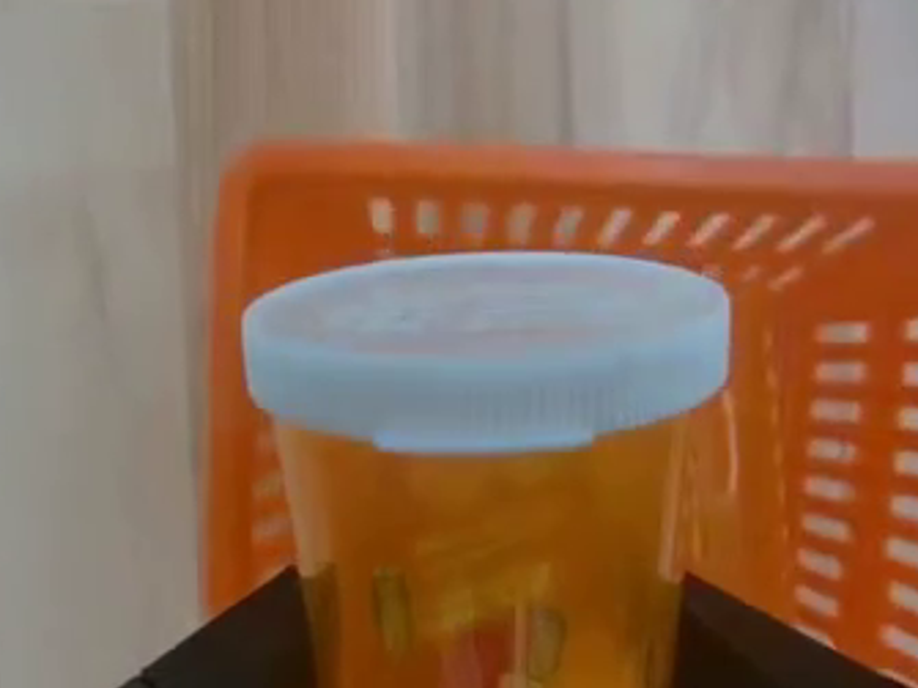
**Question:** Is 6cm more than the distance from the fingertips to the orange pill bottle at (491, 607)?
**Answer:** Yep

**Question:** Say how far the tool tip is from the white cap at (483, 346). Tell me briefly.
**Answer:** The Euclidean distance from the gripper fingertips to the white cap at (483, 346) is 1.9in.

